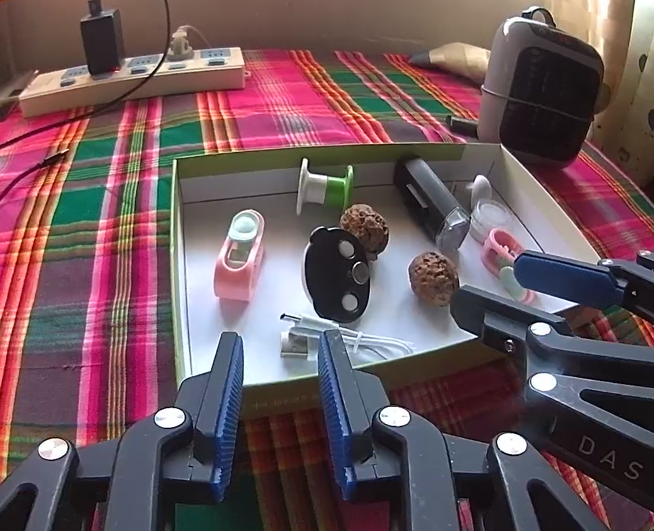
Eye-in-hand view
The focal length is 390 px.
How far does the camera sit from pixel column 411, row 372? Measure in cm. Roughly 15.6 cm from the viewpoint.
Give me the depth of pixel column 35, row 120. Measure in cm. I'd estimate 30.1 cm.
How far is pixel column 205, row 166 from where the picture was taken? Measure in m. It's roughly 0.218 m from the lens.
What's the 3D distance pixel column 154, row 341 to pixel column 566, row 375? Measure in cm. I'd say 17.0 cm.
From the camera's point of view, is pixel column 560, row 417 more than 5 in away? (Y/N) N
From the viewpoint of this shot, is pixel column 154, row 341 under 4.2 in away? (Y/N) N
